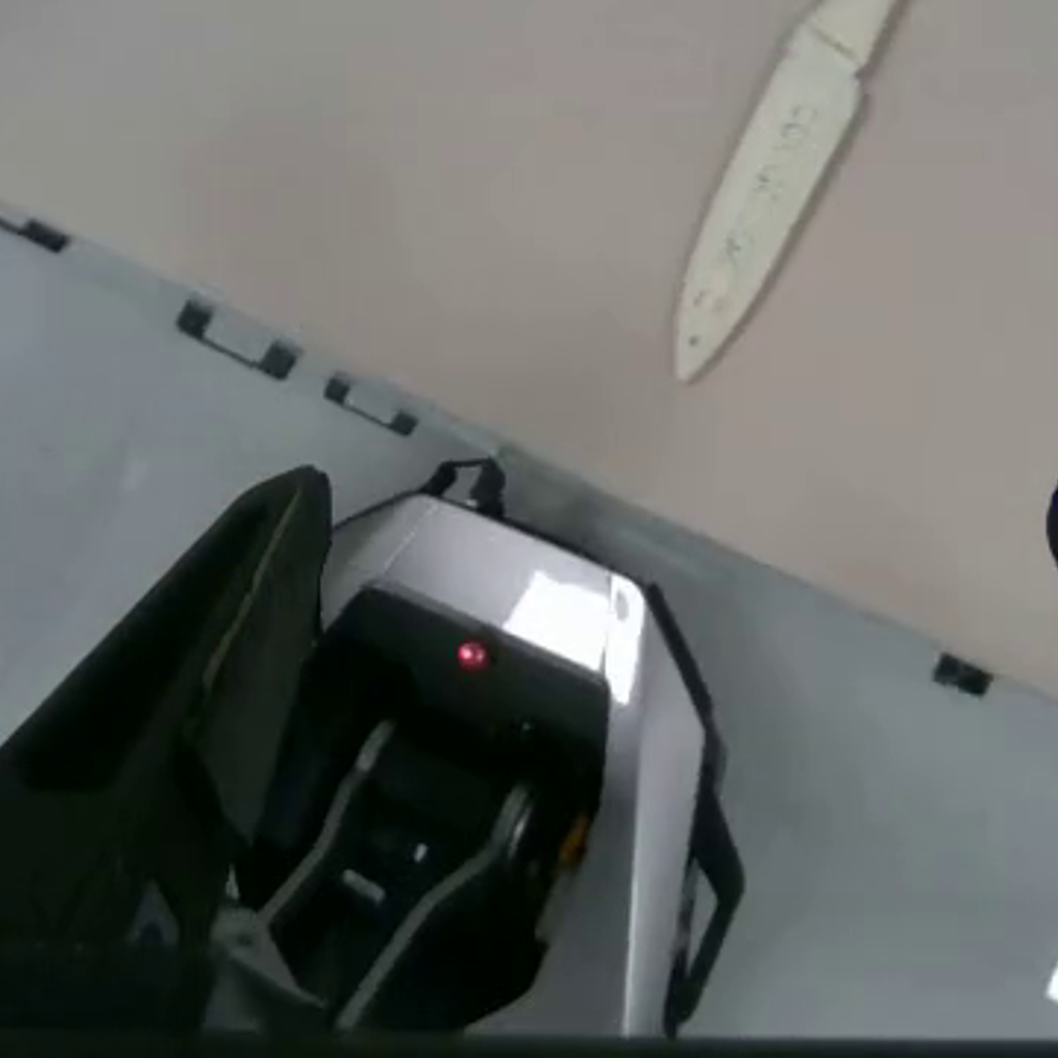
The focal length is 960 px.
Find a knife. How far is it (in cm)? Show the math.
Pixel: (768, 201)
Edges: (730, 162), (813, 201)
Apparent size = √((813 - 730)² + (201 - 162)²) = 92 px
Physical size ≈ 2.6 cm
Depth = focal length × physical size / apparent size = 960 × 2.6 / 92 = 27.1 cm
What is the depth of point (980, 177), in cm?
26.1
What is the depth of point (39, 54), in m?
0.321
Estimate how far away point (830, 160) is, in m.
0.268
